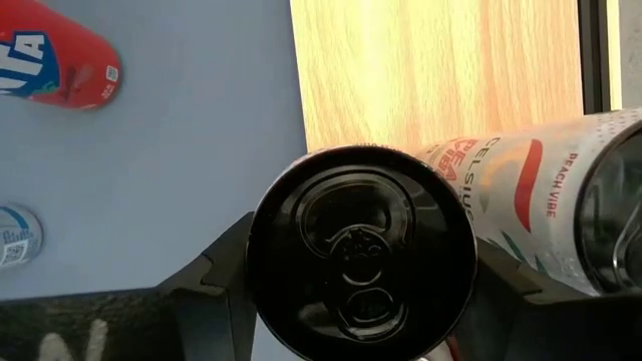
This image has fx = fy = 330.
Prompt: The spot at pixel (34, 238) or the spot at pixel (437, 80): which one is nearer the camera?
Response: Looking at the spot at pixel (34, 238) and the spot at pixel (437, 80), what sits nearer the lens is the spot at pixel (437, 80).

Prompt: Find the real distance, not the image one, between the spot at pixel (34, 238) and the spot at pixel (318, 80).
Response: Measured in 3D, the distance from the spot at pixel (34, 238) to the spot at pixel (318, 80) is 27.4 cm.

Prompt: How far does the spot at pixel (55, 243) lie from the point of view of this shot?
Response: Along the camera's viewing axis, the spot at pixel (55, 243) is 28.3 cm out.

